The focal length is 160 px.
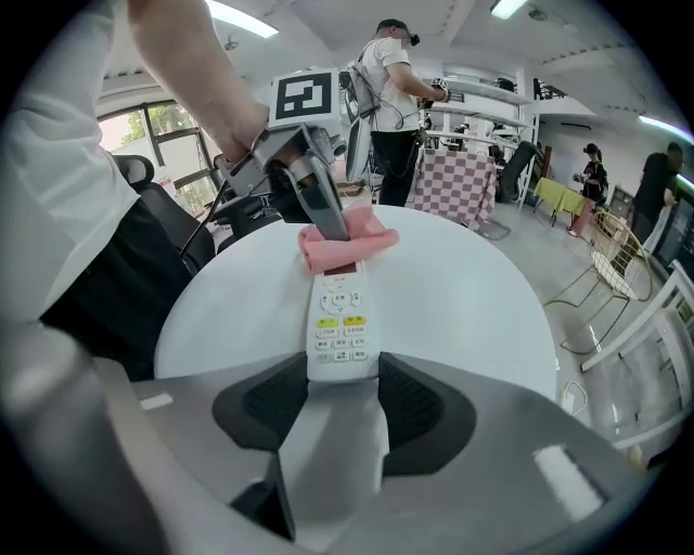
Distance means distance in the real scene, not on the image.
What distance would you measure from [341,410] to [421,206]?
1648 millimetres

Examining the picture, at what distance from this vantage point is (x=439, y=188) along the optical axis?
123.2 centimetres

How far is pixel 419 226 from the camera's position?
269 millimetres

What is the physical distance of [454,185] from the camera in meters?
1.17

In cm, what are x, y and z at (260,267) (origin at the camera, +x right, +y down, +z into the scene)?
(-12.9, -0.7, 23.2)

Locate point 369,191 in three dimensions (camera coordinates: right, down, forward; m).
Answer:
(0.437, -1.481, 2.802)

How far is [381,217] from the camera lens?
308mm

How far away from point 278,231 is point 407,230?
251 millimetres

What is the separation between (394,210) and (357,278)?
223 millimetres

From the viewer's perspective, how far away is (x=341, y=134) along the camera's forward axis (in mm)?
160

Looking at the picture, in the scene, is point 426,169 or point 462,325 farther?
point 426,169

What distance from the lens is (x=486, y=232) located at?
4.589 ft

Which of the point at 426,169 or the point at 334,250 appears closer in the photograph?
the point at 334,250

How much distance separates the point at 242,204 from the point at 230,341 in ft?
1.53

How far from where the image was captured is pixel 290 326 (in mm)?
153

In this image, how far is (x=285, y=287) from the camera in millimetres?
194

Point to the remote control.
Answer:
(342, 326)

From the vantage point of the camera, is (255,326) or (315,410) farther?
(255,326)
